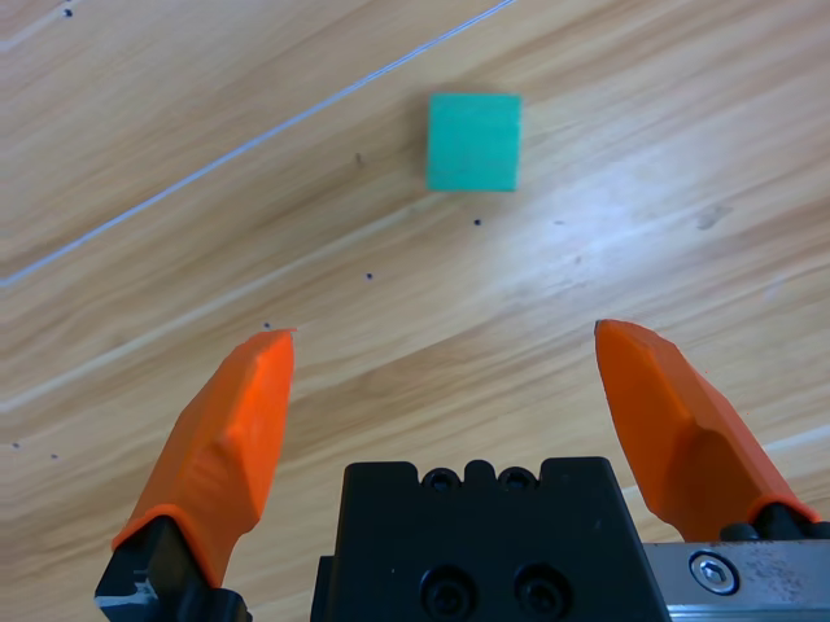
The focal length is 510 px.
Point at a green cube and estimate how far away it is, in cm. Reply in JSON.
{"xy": [474, 128], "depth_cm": 22.0}
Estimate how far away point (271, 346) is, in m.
0.123
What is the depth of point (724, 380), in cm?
29.1
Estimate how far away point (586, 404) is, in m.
0.304
